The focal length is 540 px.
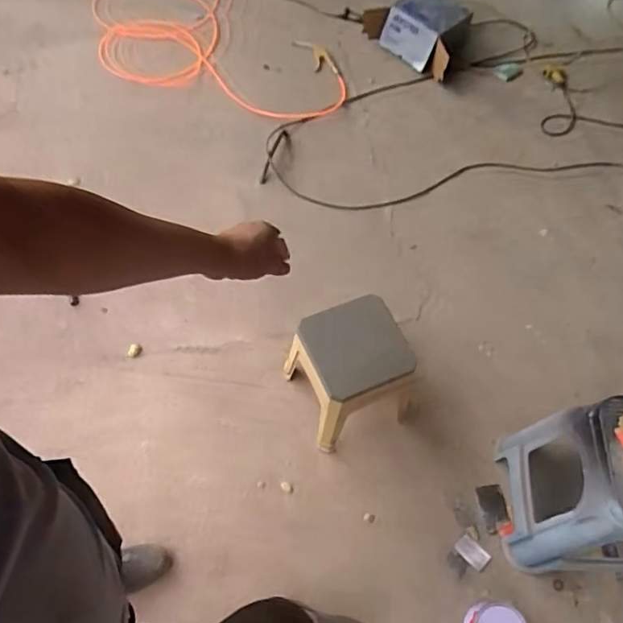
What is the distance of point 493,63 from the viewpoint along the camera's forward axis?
215.0 cm

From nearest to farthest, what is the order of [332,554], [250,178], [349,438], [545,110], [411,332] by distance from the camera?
[332,554]
[349,438]
[411,332]
[250,178]
[545,110]

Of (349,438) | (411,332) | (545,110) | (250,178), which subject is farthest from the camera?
(545,110)

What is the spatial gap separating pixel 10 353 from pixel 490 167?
64.71 inches

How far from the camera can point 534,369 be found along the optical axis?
64.04 inches

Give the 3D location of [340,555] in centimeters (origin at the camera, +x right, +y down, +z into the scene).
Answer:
(7.6, 63.1, 133.0)

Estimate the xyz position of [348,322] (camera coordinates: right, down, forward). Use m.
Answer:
(0.092, 0.032, 1.335)

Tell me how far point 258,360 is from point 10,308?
0.737 meters

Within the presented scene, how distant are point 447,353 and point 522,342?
0.807 ft

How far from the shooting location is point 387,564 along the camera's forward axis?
51.47 inches

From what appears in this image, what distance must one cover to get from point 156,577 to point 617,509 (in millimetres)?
1070

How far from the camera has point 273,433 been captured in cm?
149.8

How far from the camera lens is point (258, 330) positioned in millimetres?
1653

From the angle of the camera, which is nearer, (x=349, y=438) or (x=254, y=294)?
(x=349, y=438)

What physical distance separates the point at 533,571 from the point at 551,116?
5.332 feet

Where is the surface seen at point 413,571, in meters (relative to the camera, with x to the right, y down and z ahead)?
(0.258, 0.659, 1.294)

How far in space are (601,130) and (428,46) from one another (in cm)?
70.9

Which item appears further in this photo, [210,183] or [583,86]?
[583,86]

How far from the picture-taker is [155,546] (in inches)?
52.61

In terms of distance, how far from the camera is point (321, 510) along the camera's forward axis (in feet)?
4.581

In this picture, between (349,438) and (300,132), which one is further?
(300,132)

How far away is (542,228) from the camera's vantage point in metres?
1.832

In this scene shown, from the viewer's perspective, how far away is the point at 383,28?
2.179m
